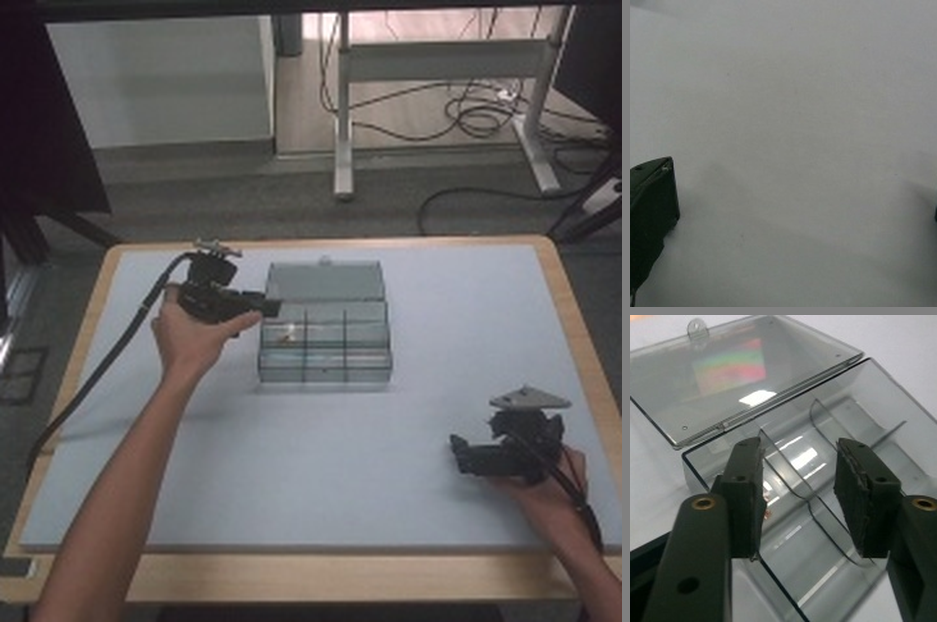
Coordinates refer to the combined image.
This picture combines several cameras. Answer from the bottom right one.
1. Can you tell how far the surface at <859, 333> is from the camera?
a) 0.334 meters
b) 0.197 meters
a)
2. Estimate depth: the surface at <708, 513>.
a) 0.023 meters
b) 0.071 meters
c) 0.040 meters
b)
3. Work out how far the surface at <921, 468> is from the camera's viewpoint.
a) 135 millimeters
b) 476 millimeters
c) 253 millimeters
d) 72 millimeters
c)
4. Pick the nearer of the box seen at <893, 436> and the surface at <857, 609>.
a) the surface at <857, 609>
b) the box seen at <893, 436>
a)
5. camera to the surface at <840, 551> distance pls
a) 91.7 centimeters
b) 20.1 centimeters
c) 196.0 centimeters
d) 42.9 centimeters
b)
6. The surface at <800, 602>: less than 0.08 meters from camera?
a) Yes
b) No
b)
